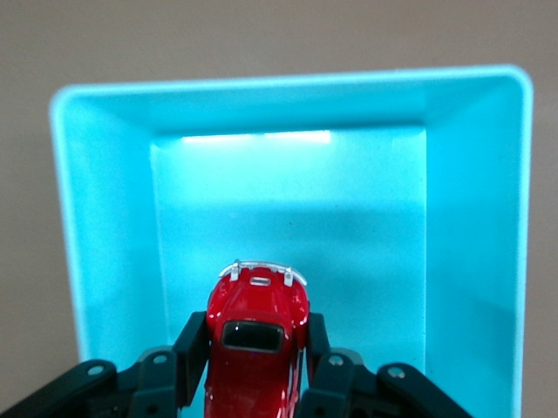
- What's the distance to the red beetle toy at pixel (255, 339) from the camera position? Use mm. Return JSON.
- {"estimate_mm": 131}
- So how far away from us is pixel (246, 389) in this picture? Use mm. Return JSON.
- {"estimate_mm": 133}
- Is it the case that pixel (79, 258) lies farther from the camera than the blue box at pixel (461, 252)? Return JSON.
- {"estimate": false}
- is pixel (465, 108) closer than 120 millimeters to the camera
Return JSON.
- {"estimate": false}
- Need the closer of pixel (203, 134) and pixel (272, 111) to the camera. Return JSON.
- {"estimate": "pixel (272, 111)"}
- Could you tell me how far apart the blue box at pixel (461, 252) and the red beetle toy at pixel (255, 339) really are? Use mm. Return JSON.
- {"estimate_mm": 163}
